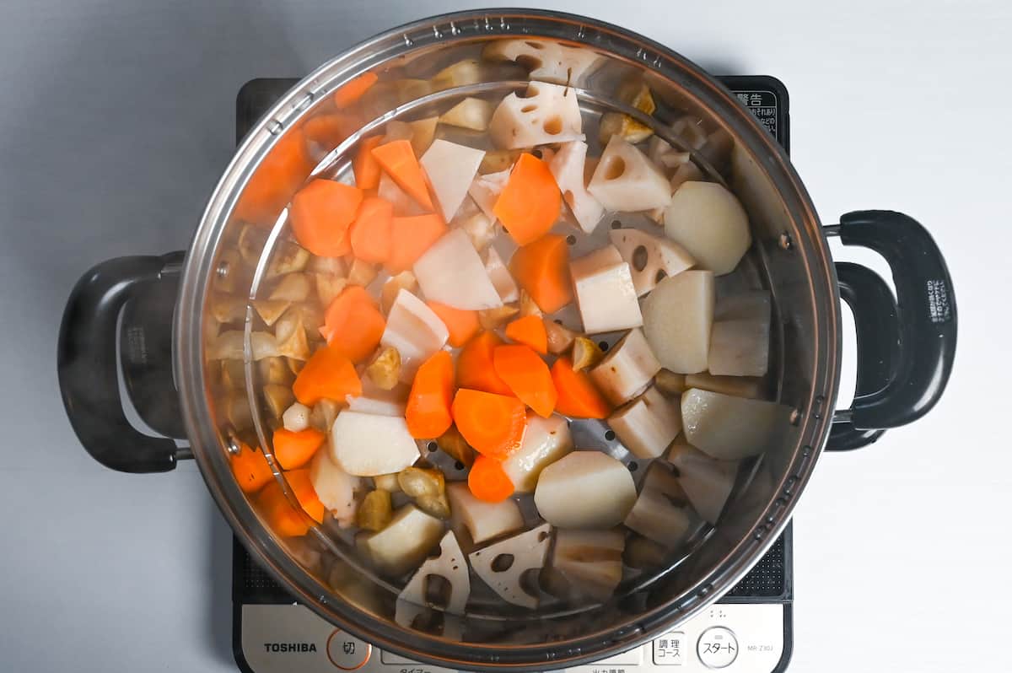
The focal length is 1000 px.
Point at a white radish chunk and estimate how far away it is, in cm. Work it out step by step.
Pixel: (585, 491)
Edge pixels: (535, 495), (634, 487)
Apparent size = sqrt((634 - 535)**2 + (495 - 487)**2) = 99 px
Actual size ~ 4.8 cm
Distance from the camera = focal length * actual size / apparent size = 1000 * 4.8 / 99 = 48.5 cm
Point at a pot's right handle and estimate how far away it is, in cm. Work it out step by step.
Pixel: (895, 325)
Edge pixels: (880, 435), (899, 212)
Apparent size = sqrt((899 - 880)**2 + (435 - 212)**2) = 224 px
Actual size ~ 9.5 cm
Distance from the camera = focal length * actual size / apparent size = 1000 * 9.5 / 224 = 42.4 cm
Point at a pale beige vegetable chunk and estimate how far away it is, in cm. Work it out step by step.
Pixel: (680, 320)
Edge pixels: (676, 373), (685, 271)
Apparent size = sqrt((685 - 676)**2 + (373 - 271)**2) = 102 px
Actual size ~ 4.9 cm
Distance from the camera = focal length * actual size / apparent size = 1000 * 4.9 / 102 = 48.0 cm
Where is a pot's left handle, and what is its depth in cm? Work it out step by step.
Pixel: (103, 364)
Edge pixels: (101, 263), (113, 467)
Apparent size = sqrt((113 - 101)**2 + (467 - 263)**2) = 204 px
Actual size ~ 8.8 cm
Distance from the camera = focal length * actual size / apparent size = 1000 * 8.8 / 204 = 43.1 cm
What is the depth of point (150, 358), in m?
0.455
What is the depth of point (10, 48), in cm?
50.8
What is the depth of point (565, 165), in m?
0.479
